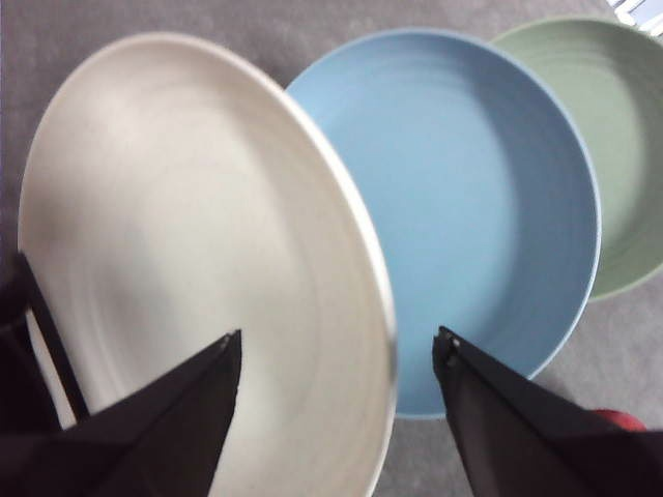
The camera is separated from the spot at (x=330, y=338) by 0.160 metres.
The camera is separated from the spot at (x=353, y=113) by 0.270 metres.
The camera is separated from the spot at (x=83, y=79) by 0.174 metres.
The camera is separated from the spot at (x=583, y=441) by 0.069 metres.
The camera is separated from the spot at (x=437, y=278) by 0.261 metres.
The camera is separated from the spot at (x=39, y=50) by 0.321 metres.
